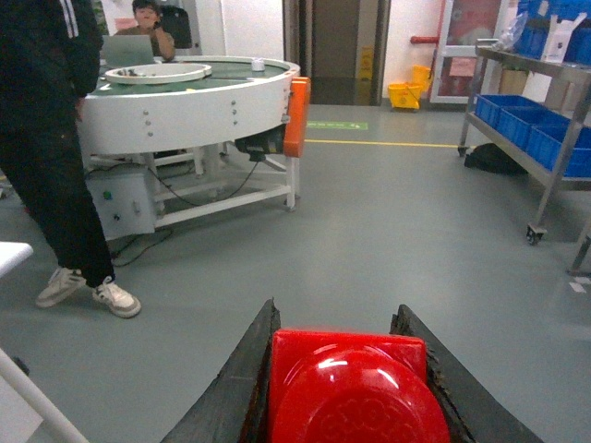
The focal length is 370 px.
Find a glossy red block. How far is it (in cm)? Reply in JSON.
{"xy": [343, 388], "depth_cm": 6.1}
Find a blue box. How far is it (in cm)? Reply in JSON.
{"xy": [515, 120], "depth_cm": 234.7}
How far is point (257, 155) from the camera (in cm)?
212.1
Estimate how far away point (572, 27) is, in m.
2.03
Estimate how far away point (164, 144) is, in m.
1.60
